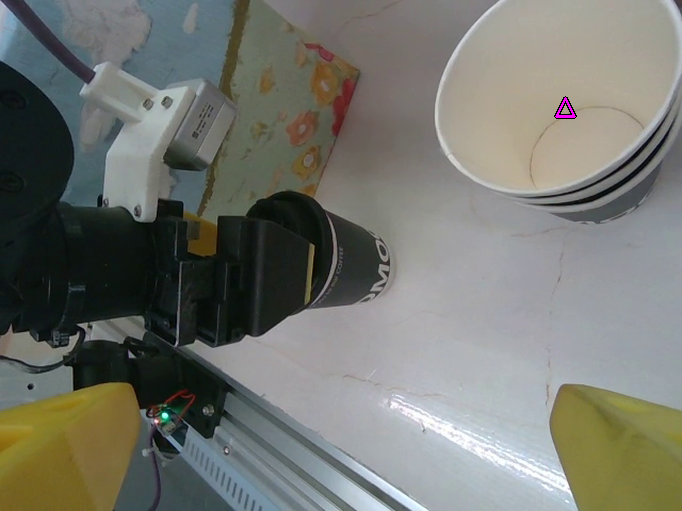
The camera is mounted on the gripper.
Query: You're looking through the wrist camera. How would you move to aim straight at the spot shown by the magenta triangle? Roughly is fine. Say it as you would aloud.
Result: Right: thirteen centimetres and up: four centimetres
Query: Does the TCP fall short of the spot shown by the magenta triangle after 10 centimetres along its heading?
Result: Yes
